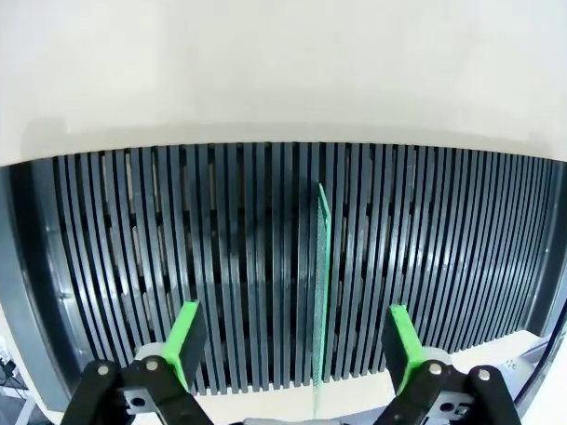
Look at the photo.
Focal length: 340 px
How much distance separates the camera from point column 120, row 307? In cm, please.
19.5 cm
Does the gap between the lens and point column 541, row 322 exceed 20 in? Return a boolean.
False
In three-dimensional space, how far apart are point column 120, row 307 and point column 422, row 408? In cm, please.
18.7 cm
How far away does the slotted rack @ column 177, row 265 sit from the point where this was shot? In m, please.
0.196 m
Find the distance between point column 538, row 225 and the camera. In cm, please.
24.3 cm
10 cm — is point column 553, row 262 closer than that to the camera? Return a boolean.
False
